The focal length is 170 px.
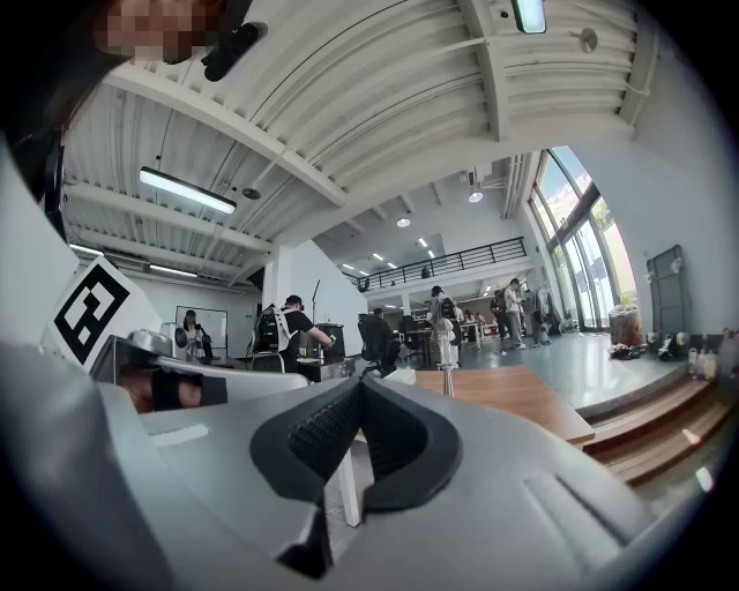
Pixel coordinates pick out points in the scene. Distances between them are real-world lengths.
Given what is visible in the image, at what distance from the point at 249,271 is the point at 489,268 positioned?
25.381 feet

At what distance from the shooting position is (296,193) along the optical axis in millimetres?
2023

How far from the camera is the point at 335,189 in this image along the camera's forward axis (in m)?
1.936

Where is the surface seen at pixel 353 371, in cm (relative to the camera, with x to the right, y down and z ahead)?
(-14.0, 86.9, 181.4)

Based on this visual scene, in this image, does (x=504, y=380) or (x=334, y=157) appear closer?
(x=504, y=380)

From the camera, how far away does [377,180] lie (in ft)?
6.048

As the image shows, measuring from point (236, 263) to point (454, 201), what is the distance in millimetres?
8187

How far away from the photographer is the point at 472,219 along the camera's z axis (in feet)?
20.722

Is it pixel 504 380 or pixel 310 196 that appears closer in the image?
pixel 504 380

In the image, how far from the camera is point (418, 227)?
7.566 metres

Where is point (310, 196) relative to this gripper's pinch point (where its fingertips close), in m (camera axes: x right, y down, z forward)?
(-0.755, -1.338, 2.013)

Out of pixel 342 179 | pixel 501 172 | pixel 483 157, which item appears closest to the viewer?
pixel 483 157

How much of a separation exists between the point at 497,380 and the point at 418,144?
2203 millimetres

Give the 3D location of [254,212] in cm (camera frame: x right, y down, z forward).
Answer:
(-169.0, -119.6, 223.7)

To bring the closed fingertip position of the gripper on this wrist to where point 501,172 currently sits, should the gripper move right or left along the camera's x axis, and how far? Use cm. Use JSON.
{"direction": "right", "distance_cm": 449.0}

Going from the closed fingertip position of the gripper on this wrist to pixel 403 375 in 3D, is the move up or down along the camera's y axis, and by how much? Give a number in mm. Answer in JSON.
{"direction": "down", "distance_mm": 511}

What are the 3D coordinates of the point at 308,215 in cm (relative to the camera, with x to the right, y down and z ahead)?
(-88.0, -117.1, 246.0)

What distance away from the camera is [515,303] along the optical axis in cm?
324.3

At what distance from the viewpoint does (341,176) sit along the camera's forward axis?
6.057 feet

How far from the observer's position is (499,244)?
18.932ft

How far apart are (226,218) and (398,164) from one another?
265.4 centimetres

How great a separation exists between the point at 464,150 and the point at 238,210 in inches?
118.53

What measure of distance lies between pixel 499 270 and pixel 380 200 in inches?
235.56

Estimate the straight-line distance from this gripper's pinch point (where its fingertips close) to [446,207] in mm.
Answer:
8485

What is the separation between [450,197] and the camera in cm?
633.1

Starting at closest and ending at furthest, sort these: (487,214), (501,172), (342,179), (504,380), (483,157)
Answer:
(504,380)
(483,157)
(342,179)
(501,172)
(487,214)

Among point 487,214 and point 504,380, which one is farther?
point 487,214
